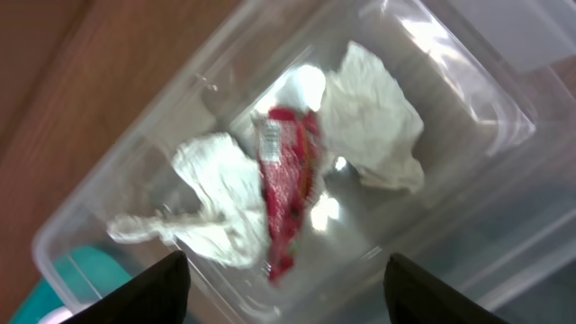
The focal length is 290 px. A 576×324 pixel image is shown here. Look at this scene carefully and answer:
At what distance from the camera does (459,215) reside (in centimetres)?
23.1

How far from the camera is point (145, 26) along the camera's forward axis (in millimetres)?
266

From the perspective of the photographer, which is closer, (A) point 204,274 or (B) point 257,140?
(B) point 257,140

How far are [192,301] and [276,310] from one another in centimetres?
8.5

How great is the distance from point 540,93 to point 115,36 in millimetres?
358

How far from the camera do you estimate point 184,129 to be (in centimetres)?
26.8

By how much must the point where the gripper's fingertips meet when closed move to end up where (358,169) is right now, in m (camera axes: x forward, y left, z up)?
(0.136, -0.058, 0.028)

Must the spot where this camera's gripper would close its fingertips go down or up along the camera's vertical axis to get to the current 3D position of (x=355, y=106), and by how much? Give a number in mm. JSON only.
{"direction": "up", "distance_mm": 76}

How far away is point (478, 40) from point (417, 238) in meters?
0.16

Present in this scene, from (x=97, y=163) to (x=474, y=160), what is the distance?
13.40 inches

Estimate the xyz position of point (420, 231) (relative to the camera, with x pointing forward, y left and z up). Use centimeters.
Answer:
(23.7, -11.0, -5.8)

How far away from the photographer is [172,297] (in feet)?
0.27

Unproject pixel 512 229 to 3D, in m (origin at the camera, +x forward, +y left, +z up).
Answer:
(0.225, -0.177, -0.054)

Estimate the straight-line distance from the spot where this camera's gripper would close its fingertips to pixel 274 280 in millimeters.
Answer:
157

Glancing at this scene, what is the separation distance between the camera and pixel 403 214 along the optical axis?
23.8 cm

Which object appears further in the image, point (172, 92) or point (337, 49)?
point (172, 92)

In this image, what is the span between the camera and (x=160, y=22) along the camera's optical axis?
26.3 centimetres

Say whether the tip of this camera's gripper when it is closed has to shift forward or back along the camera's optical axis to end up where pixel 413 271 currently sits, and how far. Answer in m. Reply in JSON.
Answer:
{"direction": "back", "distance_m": 0.017}

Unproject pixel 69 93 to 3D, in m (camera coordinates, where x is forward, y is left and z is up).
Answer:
(0.287, 0.214, 0.067)

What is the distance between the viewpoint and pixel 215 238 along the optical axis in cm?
24.5

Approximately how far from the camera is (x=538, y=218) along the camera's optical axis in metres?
0.22

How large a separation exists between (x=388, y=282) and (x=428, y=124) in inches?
6.67

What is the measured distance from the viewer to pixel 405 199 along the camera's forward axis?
23.7cm

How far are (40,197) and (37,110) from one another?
0.300 feet

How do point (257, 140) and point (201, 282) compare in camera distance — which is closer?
point (257, 140)
